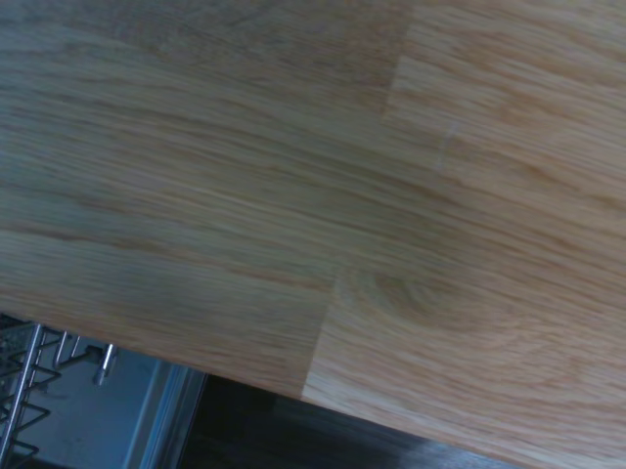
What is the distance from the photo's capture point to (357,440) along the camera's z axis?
112.3cm

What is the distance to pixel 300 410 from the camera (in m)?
1.122
